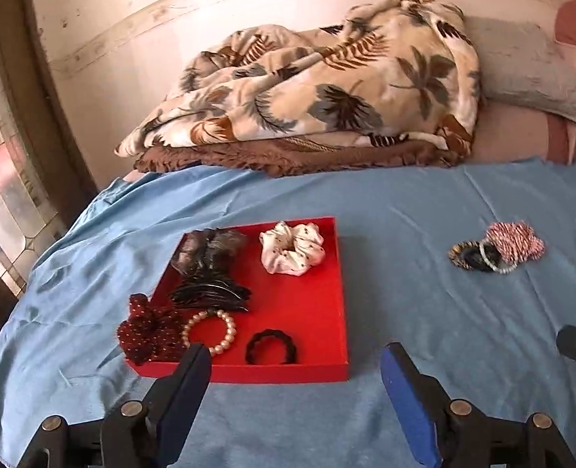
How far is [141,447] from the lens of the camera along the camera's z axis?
2.25 inches

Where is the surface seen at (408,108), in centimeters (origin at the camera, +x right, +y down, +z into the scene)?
(23.8, -25.9, 53.4)

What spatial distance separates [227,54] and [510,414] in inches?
38.91

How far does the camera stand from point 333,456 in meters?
0.194

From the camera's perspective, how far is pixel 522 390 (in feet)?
0.635

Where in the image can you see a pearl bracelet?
[209, 332]

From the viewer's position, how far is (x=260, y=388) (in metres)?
0.262

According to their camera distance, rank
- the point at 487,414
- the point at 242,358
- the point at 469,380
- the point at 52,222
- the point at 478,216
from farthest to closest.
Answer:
1. the point at 52,222
2. the point at 478,216
3. the point at 242,358
4. the point at 469,380
5. the point at 487,414

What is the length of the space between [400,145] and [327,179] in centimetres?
17.5

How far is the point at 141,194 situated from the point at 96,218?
12.8cm

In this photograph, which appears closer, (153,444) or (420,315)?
(153,444)

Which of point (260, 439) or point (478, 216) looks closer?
point (260, 439)

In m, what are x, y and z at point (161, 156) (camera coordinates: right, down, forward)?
(-0.343, -0.220, 0.756)

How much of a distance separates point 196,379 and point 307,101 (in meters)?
0.567

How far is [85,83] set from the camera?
2.934 ft

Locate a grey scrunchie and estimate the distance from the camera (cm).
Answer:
[207,249], 38.5 cm

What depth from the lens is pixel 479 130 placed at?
0.563 metres

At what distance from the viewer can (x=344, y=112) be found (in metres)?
0.549

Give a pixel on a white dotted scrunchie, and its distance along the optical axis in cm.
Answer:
[292, 249], 40.5 cm

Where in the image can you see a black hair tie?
[273,347]

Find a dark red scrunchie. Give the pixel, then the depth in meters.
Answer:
(148, 332), 0.291 meters

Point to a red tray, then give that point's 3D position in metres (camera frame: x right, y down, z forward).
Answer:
(300, 303), at (0.014, 0.080, 0.344)

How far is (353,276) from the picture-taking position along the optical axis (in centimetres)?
37.1
